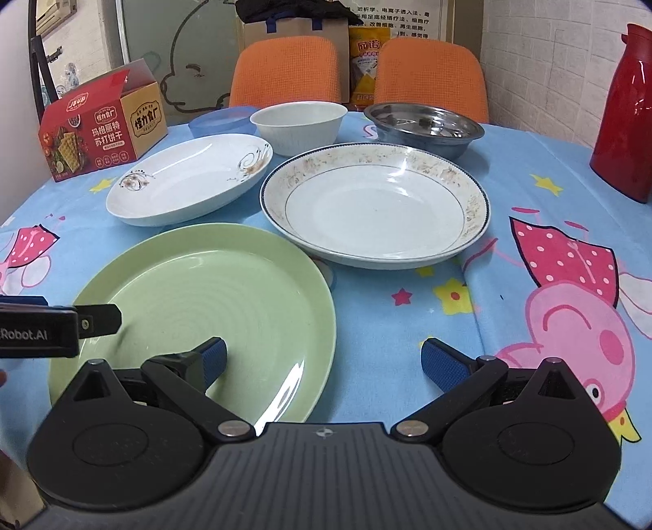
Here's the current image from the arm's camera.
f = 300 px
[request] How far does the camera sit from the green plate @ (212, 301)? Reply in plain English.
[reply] The distance from the camera to the green plate @ (212, 301) is 0.182 meters.
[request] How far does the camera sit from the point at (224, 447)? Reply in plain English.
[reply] The distance from the camera to the point at (224, 447) is 0.049 meters.
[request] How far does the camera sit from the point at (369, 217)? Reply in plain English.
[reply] The distance from the camera to the point at (369, 217) is 0.242 meters.
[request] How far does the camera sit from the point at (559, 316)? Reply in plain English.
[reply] The distance from the camera to the point at (559, 316) is 0.160 meters.
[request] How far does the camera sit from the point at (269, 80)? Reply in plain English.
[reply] The distance from the camera to the point at (269, 80) is 0.807 meters.
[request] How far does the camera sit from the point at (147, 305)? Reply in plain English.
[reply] The distance from the camera to the point at (147, 305) is 0.180 meters.
